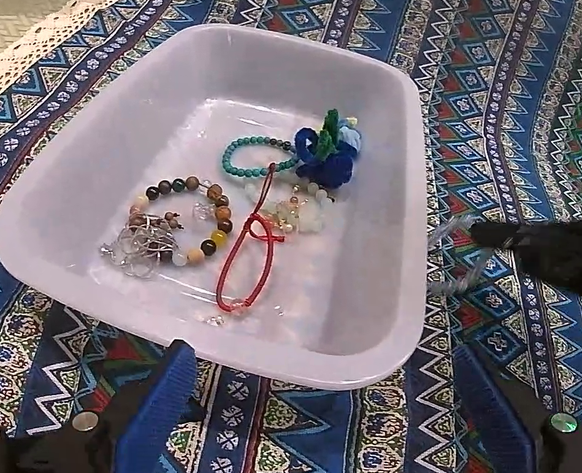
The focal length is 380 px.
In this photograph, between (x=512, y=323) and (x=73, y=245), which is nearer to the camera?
(x=73, y=245)

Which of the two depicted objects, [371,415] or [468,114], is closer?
[371,415]

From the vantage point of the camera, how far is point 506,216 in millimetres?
310

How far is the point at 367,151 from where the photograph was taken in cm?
30.0

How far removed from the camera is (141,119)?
250mm

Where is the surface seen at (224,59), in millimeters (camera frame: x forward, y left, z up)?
(316, 63, 161)

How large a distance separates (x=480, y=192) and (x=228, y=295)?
0.251 m

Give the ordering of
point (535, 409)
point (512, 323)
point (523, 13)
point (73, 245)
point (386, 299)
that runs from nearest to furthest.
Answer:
point (535, 409), point (386, 299), point (73, 245), point (512, 323), point (523, 13)

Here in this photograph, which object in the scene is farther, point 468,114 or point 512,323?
point 468,114

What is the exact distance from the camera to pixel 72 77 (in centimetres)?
26.4

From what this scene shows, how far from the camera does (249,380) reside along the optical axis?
189 mm

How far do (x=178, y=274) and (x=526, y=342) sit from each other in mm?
247

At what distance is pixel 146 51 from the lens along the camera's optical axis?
12.70 inches

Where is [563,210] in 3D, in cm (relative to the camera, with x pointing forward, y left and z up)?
(33.8, -29.9, 3.1)

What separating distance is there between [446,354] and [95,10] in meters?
0.438

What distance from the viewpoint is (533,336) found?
23.4 centimetres

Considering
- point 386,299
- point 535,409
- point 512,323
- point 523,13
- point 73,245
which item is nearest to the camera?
point 535,409

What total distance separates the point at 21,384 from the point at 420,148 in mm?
276

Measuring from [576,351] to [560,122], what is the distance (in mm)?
324

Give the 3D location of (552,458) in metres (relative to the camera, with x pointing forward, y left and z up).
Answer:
(0.055, -0.054, -0.047)

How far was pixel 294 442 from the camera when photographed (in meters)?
0.174

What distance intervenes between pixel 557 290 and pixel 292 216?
0.777ft

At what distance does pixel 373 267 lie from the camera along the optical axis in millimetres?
203
